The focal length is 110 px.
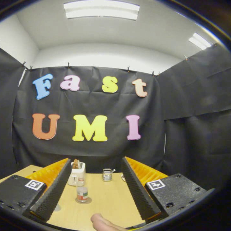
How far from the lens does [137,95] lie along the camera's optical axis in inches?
49.33

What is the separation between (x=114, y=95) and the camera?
1.188m

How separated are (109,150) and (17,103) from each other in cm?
127.6

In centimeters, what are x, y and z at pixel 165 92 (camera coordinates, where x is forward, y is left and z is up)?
(124.0, -65.7, 33.6)

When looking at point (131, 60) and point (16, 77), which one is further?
point (131, 60)

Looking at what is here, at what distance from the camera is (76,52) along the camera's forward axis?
138.2 cm

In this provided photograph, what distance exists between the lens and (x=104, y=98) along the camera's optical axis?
1151 mm

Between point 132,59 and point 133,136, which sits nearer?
point 133,136

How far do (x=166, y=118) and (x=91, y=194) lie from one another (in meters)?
1.179

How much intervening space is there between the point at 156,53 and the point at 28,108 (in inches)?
98.13

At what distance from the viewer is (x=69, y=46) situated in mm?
1429

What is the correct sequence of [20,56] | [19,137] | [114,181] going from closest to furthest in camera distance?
1. [114,181]
2. [19,137]
3. [20,56]

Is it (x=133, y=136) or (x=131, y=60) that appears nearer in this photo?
(x=133, y=136)

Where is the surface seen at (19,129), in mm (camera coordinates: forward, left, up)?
(800, 1060, -177)

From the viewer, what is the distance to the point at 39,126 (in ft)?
2.951

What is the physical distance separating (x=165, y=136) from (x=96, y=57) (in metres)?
1.586

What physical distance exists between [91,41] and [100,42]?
17.5 cm

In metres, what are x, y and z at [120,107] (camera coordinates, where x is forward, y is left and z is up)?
(1.162, -0.061, 0.108)

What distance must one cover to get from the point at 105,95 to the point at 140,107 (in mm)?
432

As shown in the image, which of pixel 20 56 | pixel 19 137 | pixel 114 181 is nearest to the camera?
pixel 114 181

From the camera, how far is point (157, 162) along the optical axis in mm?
1094

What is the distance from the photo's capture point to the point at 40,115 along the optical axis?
0.934m

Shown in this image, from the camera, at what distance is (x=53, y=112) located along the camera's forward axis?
0.982 m
